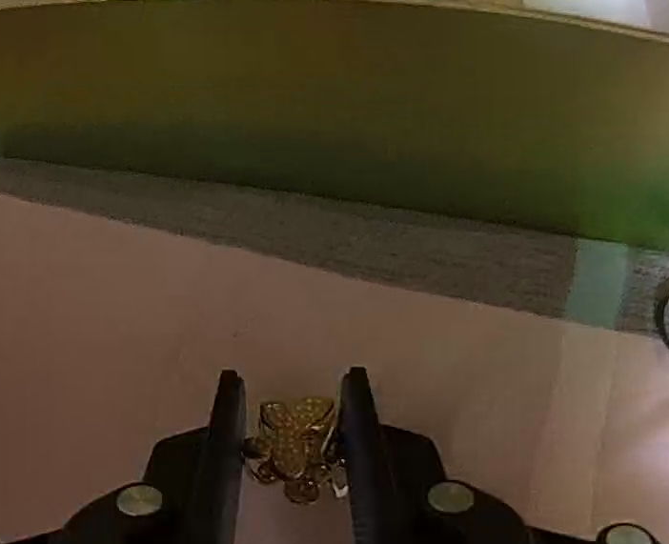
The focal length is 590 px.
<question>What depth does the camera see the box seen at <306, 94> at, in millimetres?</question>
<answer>122 mm.</answer>
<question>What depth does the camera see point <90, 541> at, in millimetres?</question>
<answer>68 mm.</answer>
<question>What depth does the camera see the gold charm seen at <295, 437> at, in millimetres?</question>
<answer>124 mm.</answer>
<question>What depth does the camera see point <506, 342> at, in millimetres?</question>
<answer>139 mm.</answer>
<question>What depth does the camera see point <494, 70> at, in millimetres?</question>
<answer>103 mm.</answer>
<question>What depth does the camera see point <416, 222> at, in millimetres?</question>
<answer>155 mm.</answer>
